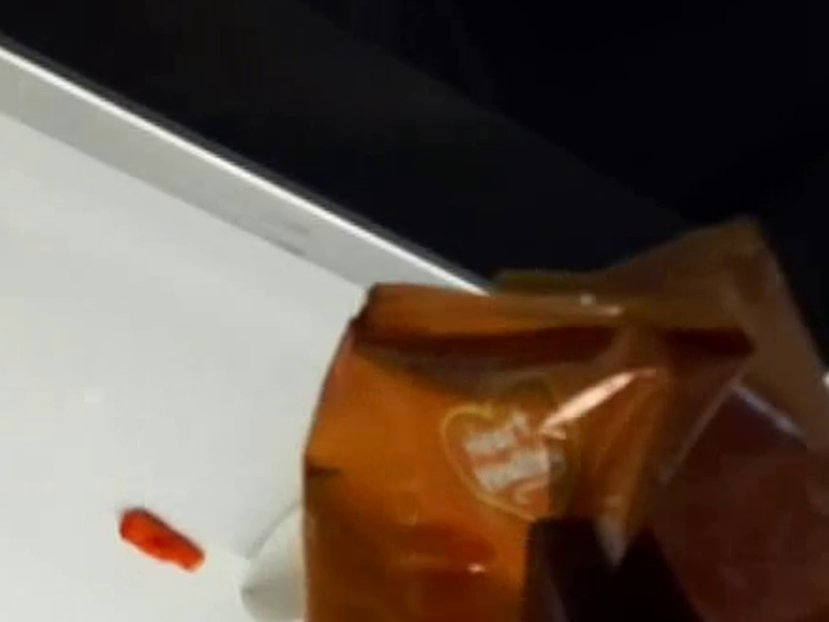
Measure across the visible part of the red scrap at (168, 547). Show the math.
Real size ≈ 3.1 cm
Edges: (120, 514), (197, 568)
Size in pixels = sqrt((197 - 120)^2 + (568 - 514)^2) = 94 px
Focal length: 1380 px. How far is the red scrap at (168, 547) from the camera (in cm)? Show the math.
Distance = focal length * real size / size in pixels = 1380 * 3.1 / 94 = 45.5 cm
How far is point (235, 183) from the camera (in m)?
0.331
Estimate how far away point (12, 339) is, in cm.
37.6
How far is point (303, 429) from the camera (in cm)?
39.9
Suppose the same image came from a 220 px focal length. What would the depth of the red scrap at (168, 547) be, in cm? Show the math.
Distance = focal length * real size / size in pixels = 220 * 3.1 / 94 = 7.3 cm
